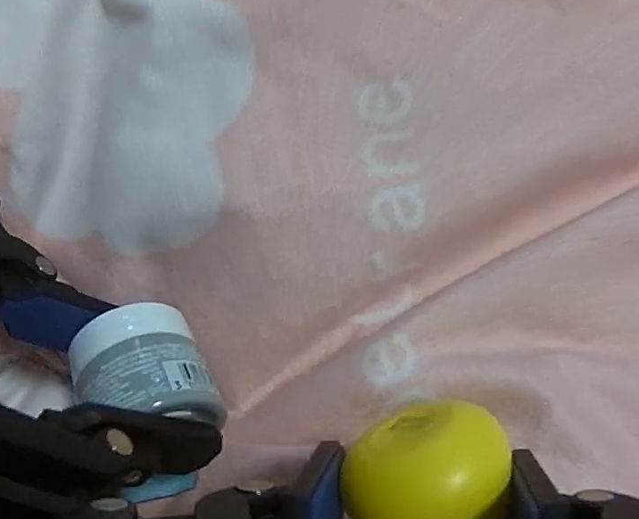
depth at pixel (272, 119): 205 mm
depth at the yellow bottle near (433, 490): 117 mm
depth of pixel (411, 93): 212 mm
